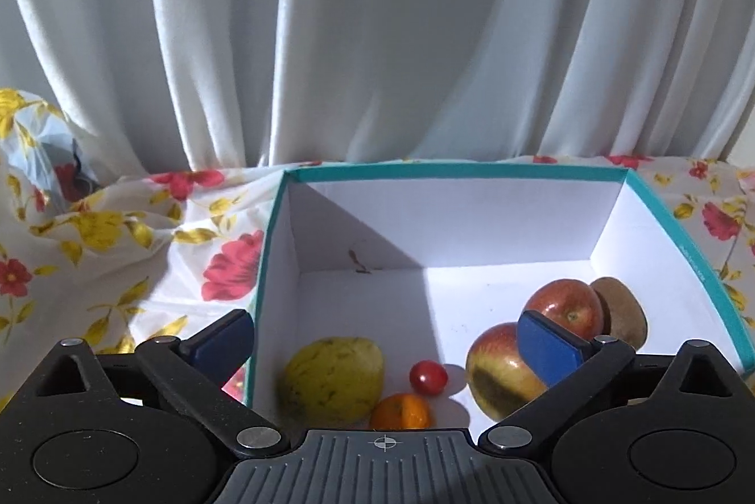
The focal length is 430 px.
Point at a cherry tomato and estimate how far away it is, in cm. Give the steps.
Position in the image: (428, 376)
Edges: (409, 374), (447, 381)
Size in pixels = √((447 - 409)² + (381 - 374)²) = 39 px
Real size ≈ 2.6 cm
Distance from the camera = focal length · real size / size in pixels = 430 · 2.6 / 39 = 28.7 cm
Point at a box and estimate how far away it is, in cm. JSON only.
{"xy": [409, 257], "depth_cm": 36.5}
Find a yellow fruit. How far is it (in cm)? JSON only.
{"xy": [330, 383], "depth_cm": 22.7}
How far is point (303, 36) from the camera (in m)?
0.37
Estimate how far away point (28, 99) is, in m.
0.33
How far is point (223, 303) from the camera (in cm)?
33.3
